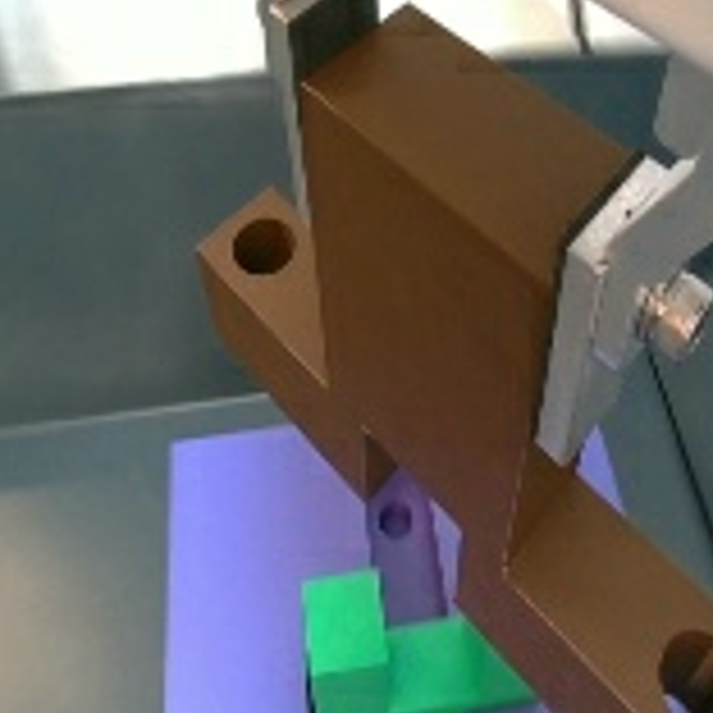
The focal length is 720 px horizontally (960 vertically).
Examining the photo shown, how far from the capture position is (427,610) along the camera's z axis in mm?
356

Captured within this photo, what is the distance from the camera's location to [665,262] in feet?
0.34

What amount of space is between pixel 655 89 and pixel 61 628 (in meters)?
0.40

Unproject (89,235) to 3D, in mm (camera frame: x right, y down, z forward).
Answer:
(-147, -49, 409)

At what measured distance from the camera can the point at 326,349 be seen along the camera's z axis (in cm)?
18.4

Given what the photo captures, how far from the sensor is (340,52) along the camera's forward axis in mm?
142

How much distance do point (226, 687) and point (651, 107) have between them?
323mm

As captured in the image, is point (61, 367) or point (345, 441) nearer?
point (345, 441)

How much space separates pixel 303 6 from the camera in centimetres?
13.5

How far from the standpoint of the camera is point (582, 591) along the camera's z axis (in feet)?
0.53

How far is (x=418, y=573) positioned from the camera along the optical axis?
366 mm

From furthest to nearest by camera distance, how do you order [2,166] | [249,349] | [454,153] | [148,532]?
[148,532] → [2,166] → [249,349] → [454,153]

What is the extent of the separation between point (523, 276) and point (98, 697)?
33.4 cm

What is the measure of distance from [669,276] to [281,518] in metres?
0.28

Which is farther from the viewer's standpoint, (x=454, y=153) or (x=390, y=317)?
(x=390, y=317)

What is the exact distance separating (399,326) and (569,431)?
1.61 inches

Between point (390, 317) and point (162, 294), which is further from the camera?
point (162, 294)

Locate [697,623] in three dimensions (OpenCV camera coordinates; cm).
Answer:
(7.8, 4.6, 15.4)

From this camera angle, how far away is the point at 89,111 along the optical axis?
1.254ft

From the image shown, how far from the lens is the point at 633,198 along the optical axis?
11.3 centimetres

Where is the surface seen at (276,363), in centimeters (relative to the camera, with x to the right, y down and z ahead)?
(-2.3, 0.2, 21.1)

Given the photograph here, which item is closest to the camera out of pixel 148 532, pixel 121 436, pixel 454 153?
pixel 454 153

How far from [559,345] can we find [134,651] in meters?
0.33
